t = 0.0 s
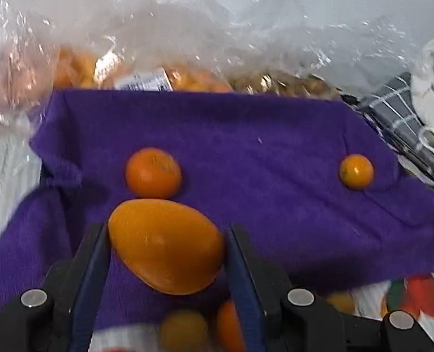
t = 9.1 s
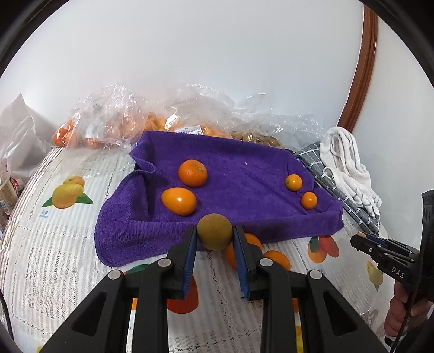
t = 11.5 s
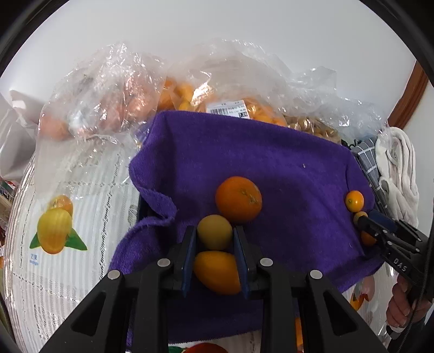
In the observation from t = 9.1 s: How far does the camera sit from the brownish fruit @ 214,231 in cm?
11.0 centimetres.
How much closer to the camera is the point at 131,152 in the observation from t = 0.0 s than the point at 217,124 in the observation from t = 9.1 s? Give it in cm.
6.6 centimetres.
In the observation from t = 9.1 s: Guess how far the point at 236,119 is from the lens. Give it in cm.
37.6 centimetres.
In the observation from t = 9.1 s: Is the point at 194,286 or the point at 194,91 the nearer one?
The point at 194,286.
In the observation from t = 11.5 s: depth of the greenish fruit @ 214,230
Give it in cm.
10.9 centimetres.
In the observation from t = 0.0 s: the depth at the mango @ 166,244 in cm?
10.7 centimetres.
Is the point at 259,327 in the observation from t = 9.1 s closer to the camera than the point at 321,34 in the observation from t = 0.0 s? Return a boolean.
True
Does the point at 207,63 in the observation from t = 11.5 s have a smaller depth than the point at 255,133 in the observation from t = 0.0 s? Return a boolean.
True
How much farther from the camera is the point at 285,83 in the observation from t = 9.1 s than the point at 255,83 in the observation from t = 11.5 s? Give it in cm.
18.5 centimetres.
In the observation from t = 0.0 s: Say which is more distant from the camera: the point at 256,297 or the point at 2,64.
The point at 2,64.
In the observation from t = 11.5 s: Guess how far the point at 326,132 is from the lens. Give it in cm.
26.1 centimetres.
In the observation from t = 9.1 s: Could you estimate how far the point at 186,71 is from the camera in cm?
33.0 centimetres.
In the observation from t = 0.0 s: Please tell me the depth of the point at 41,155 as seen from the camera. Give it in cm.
21.8 centimetres.
